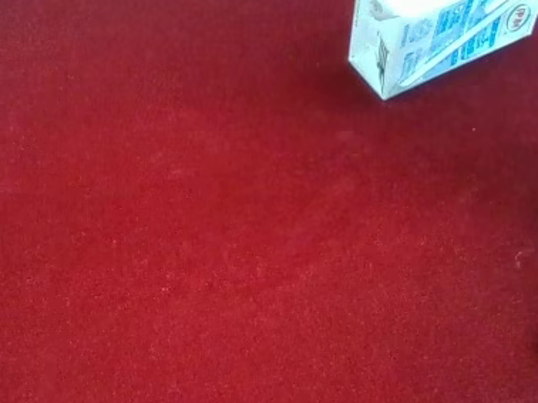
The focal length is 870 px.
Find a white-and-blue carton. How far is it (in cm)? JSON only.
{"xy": [447, 27], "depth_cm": 48.9}
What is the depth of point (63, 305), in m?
0.445
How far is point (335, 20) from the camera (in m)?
0.558
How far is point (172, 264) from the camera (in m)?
0.456
